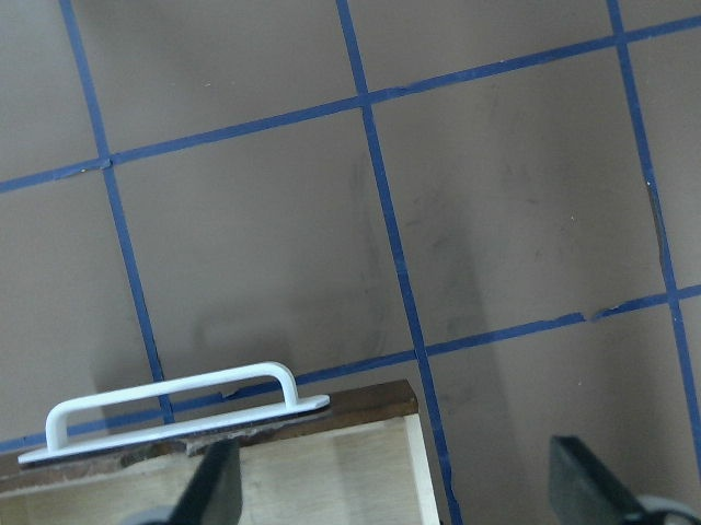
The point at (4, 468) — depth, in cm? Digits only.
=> 33.1
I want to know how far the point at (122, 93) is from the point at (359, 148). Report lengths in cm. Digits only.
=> 22.3
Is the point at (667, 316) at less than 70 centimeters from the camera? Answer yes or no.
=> yes
